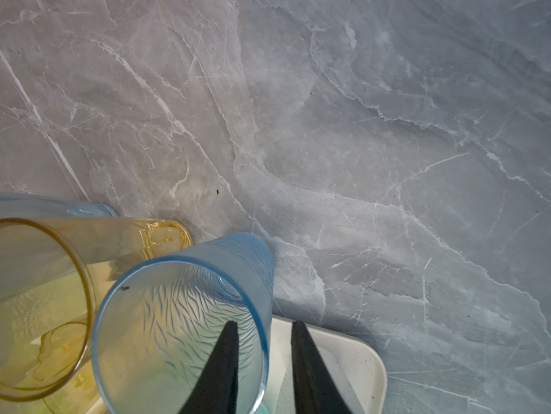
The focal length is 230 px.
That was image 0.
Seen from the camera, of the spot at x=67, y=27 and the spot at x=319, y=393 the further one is the spot at x=67, y=27.
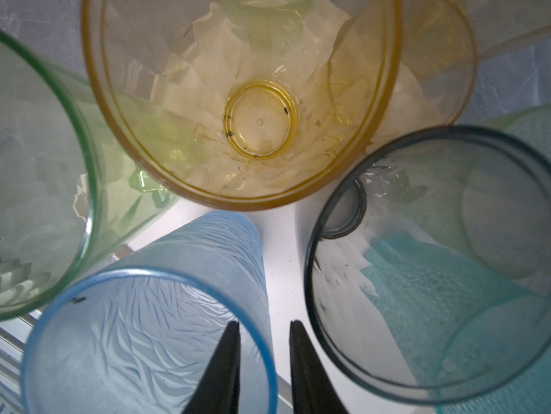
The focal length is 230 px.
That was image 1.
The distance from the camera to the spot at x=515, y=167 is seventy millimetres.
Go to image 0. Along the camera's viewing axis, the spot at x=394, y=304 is two hundred thirty-three millimetres out.
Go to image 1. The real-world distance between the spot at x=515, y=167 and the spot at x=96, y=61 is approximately one hundred twenty-one millimetres.
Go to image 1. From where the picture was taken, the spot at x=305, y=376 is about sixty-eight millimetres away.
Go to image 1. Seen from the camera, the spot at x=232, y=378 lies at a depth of seventy-two millimetres.
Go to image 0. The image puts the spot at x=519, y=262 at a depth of two hundred twenty-three millimetres.
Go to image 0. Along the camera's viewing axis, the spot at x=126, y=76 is two hundred forty-six millimetres out.
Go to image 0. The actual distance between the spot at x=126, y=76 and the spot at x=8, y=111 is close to one hundred fifty-three millimetres.
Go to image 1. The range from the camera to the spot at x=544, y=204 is seventy-two millimetres.
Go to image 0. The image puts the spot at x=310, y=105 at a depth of two hundred thirty-two millimetres.
